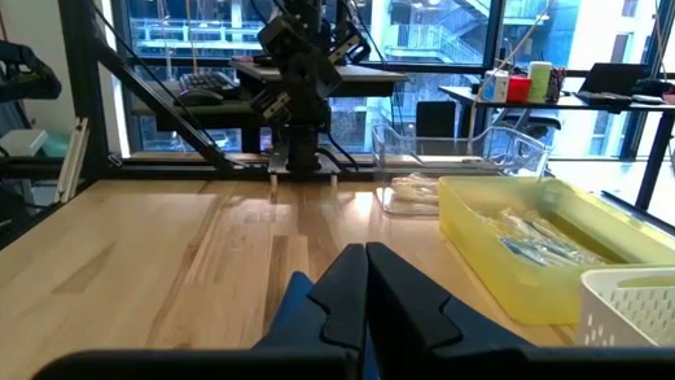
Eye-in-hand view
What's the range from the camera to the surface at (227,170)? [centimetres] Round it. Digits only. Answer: 75
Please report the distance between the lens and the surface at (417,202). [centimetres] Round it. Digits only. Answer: 68
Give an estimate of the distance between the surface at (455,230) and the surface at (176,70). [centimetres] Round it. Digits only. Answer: 352
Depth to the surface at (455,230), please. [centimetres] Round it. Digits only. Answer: 54
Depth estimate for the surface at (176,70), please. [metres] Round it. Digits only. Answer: 3.53
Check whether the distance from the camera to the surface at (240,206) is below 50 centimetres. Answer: no
